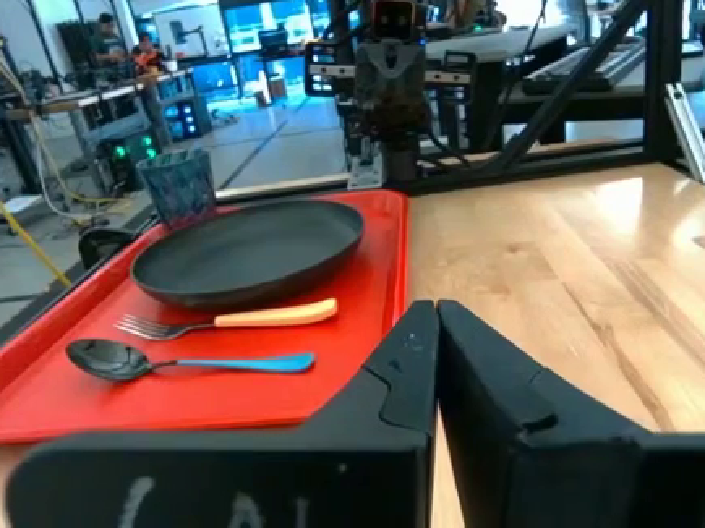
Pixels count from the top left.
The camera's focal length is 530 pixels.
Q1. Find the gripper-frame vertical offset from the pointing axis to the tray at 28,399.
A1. Down 20.9 centimetres

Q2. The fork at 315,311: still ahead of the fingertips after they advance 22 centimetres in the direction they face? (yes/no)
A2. Yes

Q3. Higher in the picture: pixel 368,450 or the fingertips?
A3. The fingertips

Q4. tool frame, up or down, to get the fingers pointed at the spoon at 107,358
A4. Down

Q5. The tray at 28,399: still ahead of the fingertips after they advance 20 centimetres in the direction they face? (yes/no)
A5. Yes

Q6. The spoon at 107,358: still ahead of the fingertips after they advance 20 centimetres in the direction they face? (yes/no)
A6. Yes

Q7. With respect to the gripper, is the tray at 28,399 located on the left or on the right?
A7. Left

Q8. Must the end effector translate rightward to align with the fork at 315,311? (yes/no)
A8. No

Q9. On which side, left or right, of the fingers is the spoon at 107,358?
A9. Left

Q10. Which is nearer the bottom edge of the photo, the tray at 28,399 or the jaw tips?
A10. The tray at 28,399

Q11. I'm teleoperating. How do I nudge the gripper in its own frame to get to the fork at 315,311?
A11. Left 7.4 centimetres, down 15.9 centimetres and forward 31.5 centimetres

